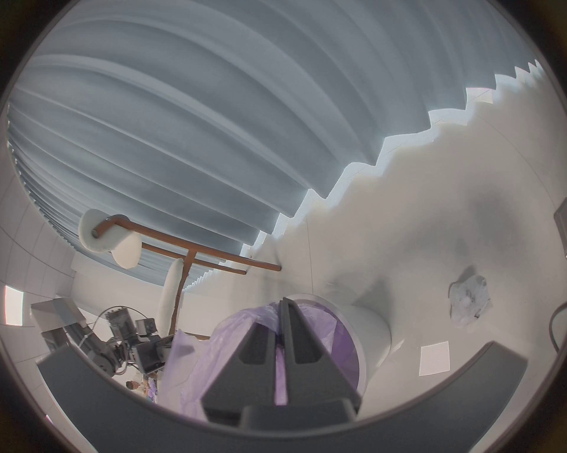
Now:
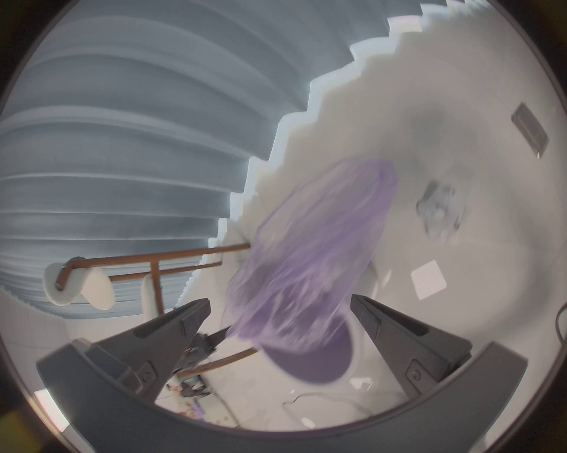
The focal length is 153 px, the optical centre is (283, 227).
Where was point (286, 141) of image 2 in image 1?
[347, 185]
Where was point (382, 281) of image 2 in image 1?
[393, 347]
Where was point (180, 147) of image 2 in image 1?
[252, 160]
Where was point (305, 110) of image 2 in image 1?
[373, 163]
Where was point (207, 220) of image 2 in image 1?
[250, 228]
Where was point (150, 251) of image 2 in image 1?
[188, 238]
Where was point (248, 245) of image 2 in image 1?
[279, 268]
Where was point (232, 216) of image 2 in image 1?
[273, 233]
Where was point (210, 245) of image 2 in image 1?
[242, 252]
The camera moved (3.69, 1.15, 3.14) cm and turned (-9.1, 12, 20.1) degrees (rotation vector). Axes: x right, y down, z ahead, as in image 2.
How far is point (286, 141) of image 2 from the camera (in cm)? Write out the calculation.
Match in image 1: (347, 185)
Lens distortion: too large to triangulate
Depth ≈ 52.3 cm
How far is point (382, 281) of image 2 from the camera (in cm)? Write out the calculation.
Match in image 1: (393, 347)
Lens distortion: too large to triangulate
Depth ≈ 30.9 cm
